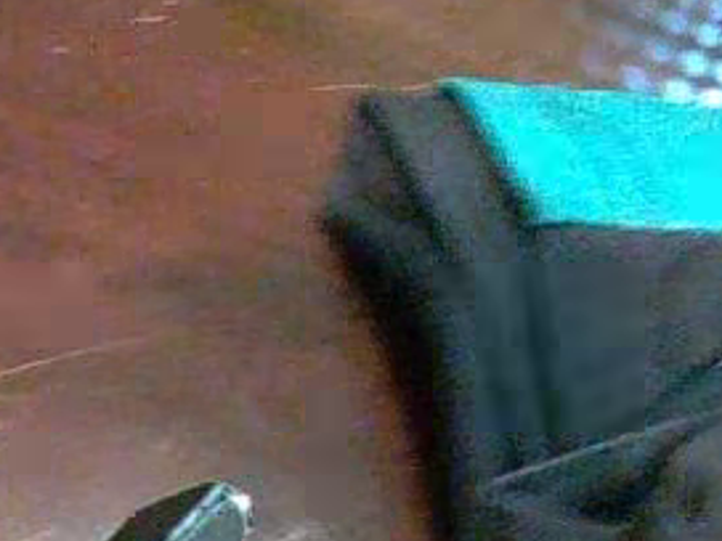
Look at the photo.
Q1. Which one's nearer, the surface at [590, 483] or the surface at [444, 335]?
A1. surface at [590, 483]

Q2. Which is farther out, the surface at [508, 3] or the surface at [229, 67]?
A2. surface at [508, 3]

Q3. Check which of the surface at [656, 184] and the surface at [67, 436] is farther from the camera.
A3. surface at [656, 184]

Q4. Guess how far the surface at [99, 433] is from the lens. I need it in centimetres.
A4. 16.2

Q5. In three-dimensional space, how far apart are the surface at [444, 335] and the surface at [67, 436]? I need it in centimetres.
A5. 5.8

